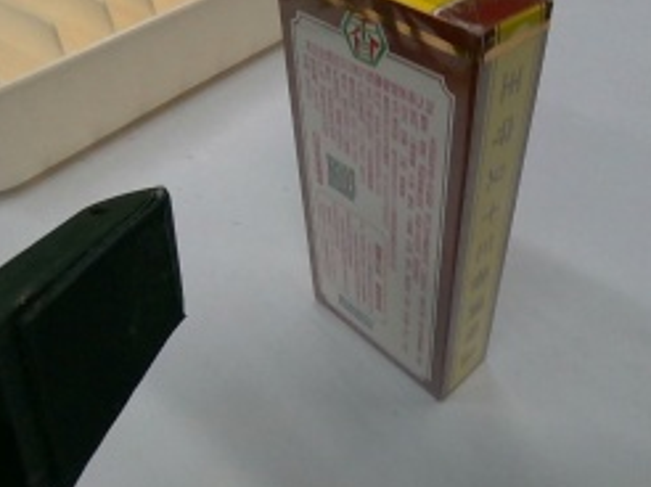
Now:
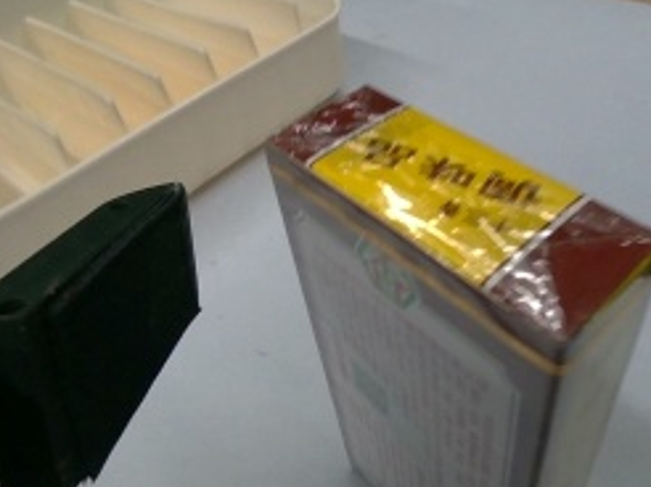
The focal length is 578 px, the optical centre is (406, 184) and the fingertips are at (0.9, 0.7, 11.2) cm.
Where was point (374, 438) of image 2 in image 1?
[340, 236]
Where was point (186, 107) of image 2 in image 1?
[170, 15]
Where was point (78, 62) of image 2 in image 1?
out of view
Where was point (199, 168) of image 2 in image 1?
[179, 75]
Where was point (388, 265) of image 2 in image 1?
[365, 29]
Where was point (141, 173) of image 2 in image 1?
[127, 71]
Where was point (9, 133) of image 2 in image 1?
[5, 24]
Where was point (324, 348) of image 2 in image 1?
[303, 155]
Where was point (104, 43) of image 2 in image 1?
out of view
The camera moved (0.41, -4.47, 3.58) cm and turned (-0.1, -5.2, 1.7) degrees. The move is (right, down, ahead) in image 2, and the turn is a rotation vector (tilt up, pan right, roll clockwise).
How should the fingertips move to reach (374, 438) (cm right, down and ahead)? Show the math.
Match in image 1: (340, 236)
Lens distortion: small
Corrected for the turn = (340, 236) rotated by (0.1, 5.2, -1.7) degrees = (394, 236)
Disparity in y = 236 - 438 = -202 px
Pixels from centre = 236 - 184 = 52 px
Depth = (focal length * move down - pixels from centre * move ahead) / disparity = (578 * (-4.47) - 52 * 3.58) / (-202) = (-2583.66 - 186.16) / (-202) = -2769.82 / (-202) = 13.7 cm
Right of the camera = (x - centre x) * depth / focal length = (374 - 406) * 13.7 / 578 = -0.8 cm
Down from the camera = (y - centre y) * depth / focal length = (438 - 184) * 13.7 / 578 = 6.0 cm
From the fingertips = (right, down, depth) - fingertips = (-0.8, 6.0, 13.7) - (0.9, 0.7, 11.2) = (-1.7, 5.3, 2.5) cm
Would the fingertips close on that exact spot? no
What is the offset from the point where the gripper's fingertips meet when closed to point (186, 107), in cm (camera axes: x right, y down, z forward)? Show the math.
Match in image 1: (170, 15)
Lens distortion: small
Corrected for the turn = (170, 15) rotated by (0.1, 5.2, -1.7) degrees = (224, 25)
Disparity in y = 25 - 107 = -82 px
Pixels from centre = 25 - 184 = -159 px
Depth = (focal length * move down - pixels from centre * move ahead) / disparity = (578 * (-4.47) - (-159) * 3.58) / (-82) = (-2583.66 - (-569.22)) / (-82) = -2014.44 / (-82) = 24.6 cm
Right of the camera = (x - centre x) * depth / focal length = (186 - 406) * 24.6 / 578 = -9.4 cm
Down from the camera = (y - centre y) * depth / focal length = (107 - 184) * 24.6 / 578 = -3.3 cm
From the fingertips = (right, down, depth) - fingertips = (-9.4, -3.3, 24.6) - (0.9, 0.7, 11.2) = (-10.3, -4.0, 13.4) cm
Would the fingertips close on that exact spot? no
